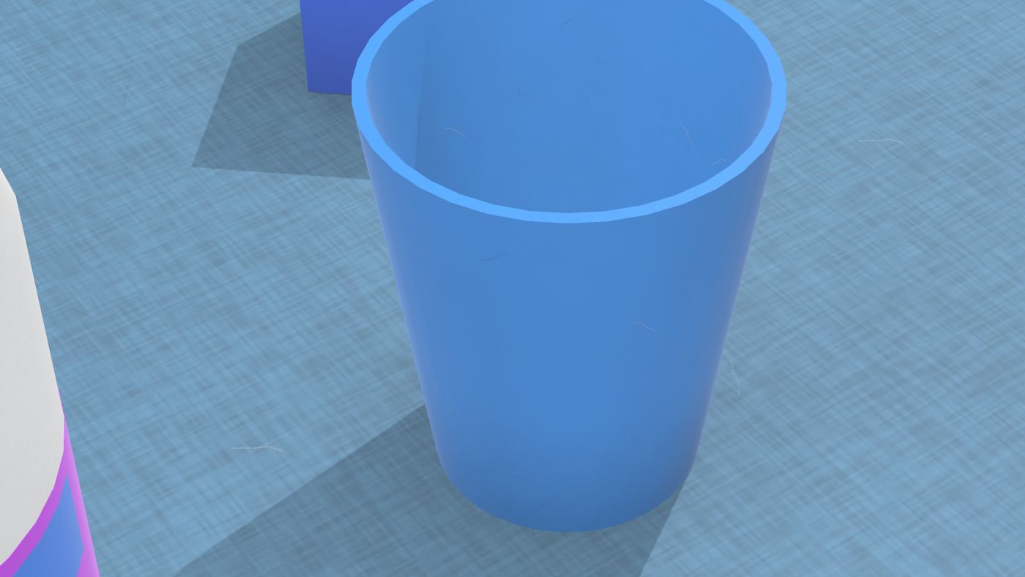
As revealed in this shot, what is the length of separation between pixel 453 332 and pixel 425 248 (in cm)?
2.3

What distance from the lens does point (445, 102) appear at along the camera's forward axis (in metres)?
0.479

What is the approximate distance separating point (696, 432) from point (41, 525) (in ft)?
0.725

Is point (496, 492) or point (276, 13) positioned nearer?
point (496, 492)

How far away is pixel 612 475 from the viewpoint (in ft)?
1.552

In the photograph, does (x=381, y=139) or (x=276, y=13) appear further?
(x=276, y=13)

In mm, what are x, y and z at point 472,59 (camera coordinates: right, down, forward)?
(-9, -51, 478)

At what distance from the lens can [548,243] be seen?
1.355 ft

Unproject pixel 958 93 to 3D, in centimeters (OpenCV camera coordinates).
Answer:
(12.6, -5.5, 60.8)

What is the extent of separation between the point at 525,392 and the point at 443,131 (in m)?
0.068

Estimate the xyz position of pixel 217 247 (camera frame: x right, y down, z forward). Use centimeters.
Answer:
(-7.7, -1.1, 56.3)

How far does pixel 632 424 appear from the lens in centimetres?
46.1

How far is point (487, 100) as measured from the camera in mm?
486

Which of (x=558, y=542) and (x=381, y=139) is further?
(x=558, y=542)

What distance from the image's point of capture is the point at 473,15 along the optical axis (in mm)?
473

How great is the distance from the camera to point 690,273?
43.1 cm

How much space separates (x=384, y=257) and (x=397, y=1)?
0.075 metres

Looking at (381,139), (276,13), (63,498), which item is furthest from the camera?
(276,13)

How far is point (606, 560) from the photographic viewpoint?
481 millimetres

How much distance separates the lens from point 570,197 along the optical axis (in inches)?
19.91

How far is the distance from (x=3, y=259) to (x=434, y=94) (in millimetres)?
212

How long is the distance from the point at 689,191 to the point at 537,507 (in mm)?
99

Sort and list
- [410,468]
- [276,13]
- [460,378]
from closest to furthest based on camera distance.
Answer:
[460,378], [410,468], [276,13]
